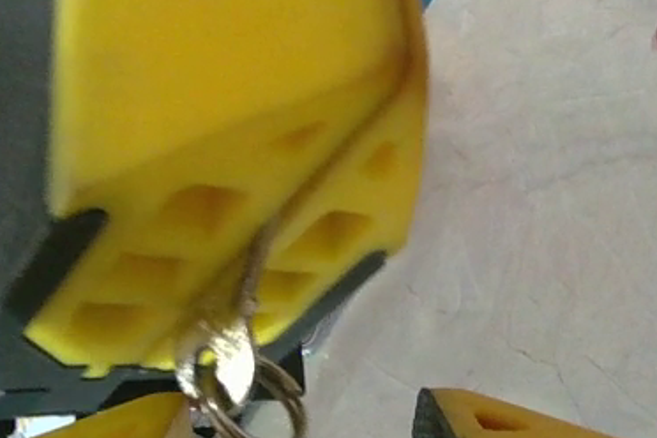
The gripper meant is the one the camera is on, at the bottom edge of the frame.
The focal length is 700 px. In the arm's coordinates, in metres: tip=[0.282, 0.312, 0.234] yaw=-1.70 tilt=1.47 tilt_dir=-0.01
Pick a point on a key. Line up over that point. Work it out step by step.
Key: pixel (234, 339)
Going straight down, the gripper lands at: (304, 428)
Offset right in the image ~ 0.006 m, ignoring height (the point only appears left of the landing spot because of the viewpoint)
Offset up in the image ~ 0.003 m
Image right, in the arm's axes = (cos(yaw), sin(yaw)) = (cos(-1.70), sin(-1.70)) = (-0.129, -0.992)
Image up, in the arm's axes = (-sin(yaw), cos(yaw)) = (0.992, -0.129)
Move = offset right * image right + offset up * image up = 0.006 * (-0.129, -0.992) + 0.003 * (0.992, -0.129) = (0.002, -0.006) m
New position = tip + move = (0.282, 0.312) + (0.002, -0.006) = (0.284, 0.306) m
Distance to move = sqrt(0.002**2 + (-0.006)**2) = 0.006 m
Lined up before the move (within 0.02 m)? 0.006 < 0.02, so yes
